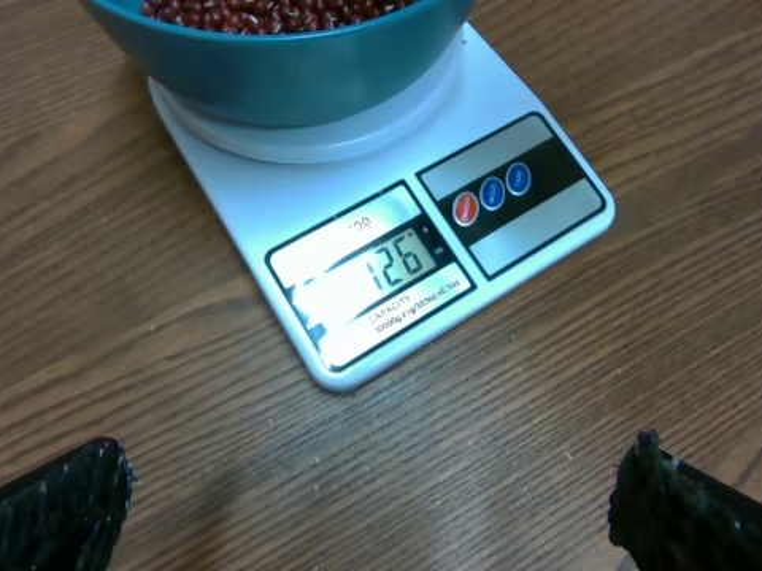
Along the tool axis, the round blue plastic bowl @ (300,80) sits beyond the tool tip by 101 mm.
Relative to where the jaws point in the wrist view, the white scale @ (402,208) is 7 mm up.
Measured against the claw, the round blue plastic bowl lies left.
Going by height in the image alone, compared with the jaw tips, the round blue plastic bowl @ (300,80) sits higher.
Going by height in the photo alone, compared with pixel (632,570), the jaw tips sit higher.
